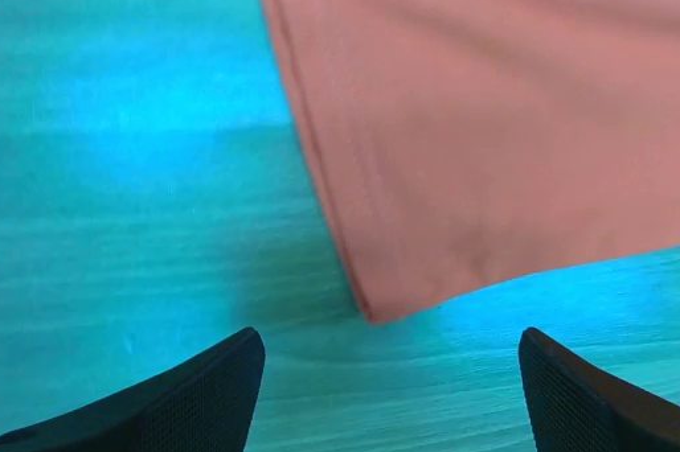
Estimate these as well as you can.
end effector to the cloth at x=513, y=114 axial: 8.9cm
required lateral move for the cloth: right
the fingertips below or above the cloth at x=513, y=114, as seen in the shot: below
